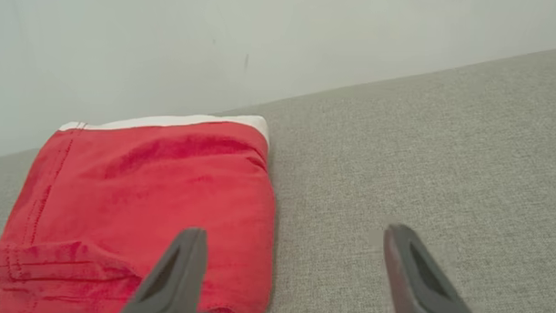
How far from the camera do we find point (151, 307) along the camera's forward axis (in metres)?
0.084

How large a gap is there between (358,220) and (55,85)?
561 mm

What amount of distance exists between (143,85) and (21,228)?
41.4cm

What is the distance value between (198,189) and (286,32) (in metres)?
0.374

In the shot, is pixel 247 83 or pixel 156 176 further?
pixel 247 83

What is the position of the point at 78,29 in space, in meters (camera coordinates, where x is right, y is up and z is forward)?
(-0.258, 0.162, 0.625)

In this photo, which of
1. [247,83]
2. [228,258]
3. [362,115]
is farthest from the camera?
[247,83]

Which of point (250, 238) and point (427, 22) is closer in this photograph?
point (250, 238)

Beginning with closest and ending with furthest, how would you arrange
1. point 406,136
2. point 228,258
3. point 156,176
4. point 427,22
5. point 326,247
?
point 228,258 → point 326,247 → point 156,176 → point 406,136 → point 427,22

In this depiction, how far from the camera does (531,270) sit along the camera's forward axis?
0.199 metres

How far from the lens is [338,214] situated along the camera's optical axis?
0.268 m

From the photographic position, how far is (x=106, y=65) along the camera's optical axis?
0.645m

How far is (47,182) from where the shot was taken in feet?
0.974

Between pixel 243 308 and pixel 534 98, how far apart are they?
276 millimetres

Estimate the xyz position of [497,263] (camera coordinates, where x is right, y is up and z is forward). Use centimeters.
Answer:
(10.9, -5.2, 20.7)

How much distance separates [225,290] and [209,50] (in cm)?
46.6

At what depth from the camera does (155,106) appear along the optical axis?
0.666m

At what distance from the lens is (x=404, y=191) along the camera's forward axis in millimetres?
271

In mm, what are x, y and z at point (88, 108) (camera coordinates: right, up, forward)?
(-272, 67, 679)

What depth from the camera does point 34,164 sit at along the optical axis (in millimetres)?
315

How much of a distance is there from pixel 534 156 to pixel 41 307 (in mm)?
301

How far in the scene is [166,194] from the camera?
276 millimetres

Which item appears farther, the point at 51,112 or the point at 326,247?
the point at 51,112
